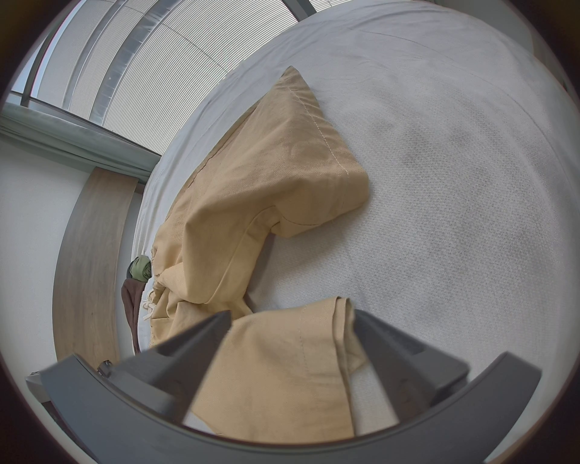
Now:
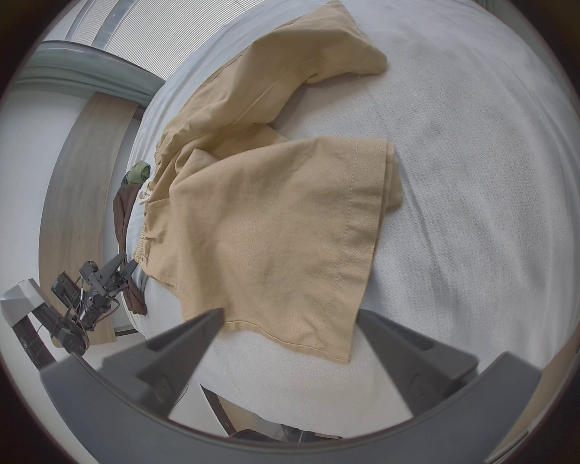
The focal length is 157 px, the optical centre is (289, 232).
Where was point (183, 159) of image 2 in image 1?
[172, 306]
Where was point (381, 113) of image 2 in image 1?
[364, 286]
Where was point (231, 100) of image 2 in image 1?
[192, 290]
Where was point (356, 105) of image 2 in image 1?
[331, 272]
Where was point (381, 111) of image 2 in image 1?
[362, 283]
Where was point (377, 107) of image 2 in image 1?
[358, 276]
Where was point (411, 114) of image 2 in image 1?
[402, 286]
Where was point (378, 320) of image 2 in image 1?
on the gripper
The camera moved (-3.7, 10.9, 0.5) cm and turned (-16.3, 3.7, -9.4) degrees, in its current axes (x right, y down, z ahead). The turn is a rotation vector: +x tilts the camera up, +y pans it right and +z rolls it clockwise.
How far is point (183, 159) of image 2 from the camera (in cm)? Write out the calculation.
Same point in image 1: (172, 306)
Lens distortion: too large to triangulate
Depth by eye ≈ 15.5 cm
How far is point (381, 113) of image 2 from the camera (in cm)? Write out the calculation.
Same point in image 1: (364, 286)
Lens distortion: too large to triangulate
Depth by eye ≈ 9.5 cm
